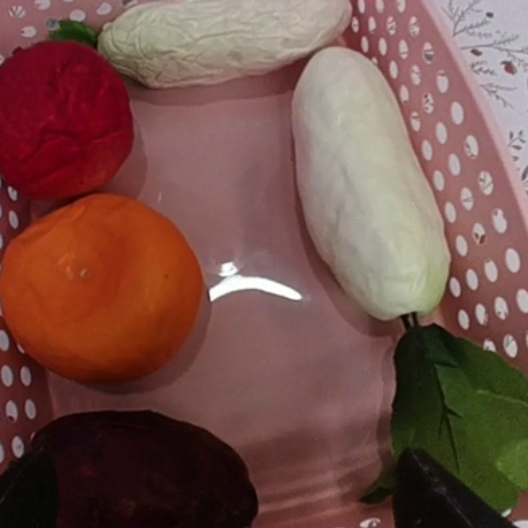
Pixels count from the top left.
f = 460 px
To set a block down between the orange at (x=101, y=285) and the wrinkled white radish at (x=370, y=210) in the image, which side of the wrinkled white radish should it go on, left or right? left
In image terms, which way, left or right, should the gripper shift to go from the wrinkled white radish over to the red fruit at (x=57, y=116)? left
Which has less clearance from the photo's bottom edge, the wrinkled white radish or the red fruit at (x=57, y=116)? the wrinkled white radish
